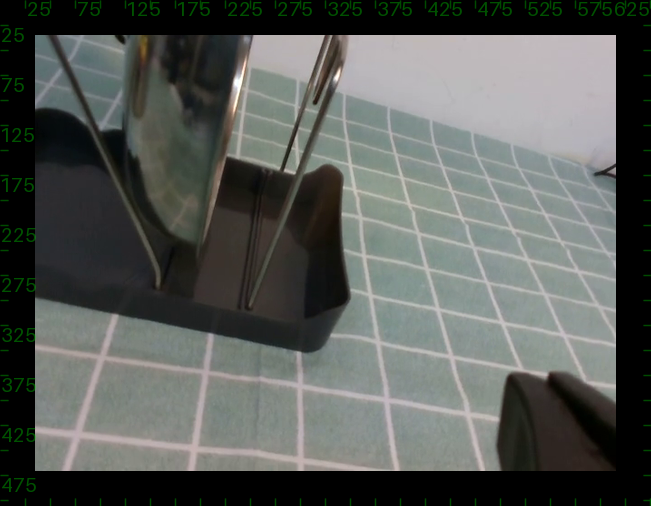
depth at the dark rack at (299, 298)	35.5 centimeters
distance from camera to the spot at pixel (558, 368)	39.8 centimeters
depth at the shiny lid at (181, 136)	20.6 centimeters
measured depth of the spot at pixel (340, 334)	34.5 centimeters
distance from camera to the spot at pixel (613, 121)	68.3 centimeters
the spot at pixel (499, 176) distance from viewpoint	60.8 centimeters
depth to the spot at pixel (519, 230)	53.1 centimeters
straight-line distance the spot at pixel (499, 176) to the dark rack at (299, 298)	34.9 centimeters
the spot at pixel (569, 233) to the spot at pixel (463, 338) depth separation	17.8 centimeters
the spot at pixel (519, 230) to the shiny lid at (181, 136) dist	40.5 centimeters
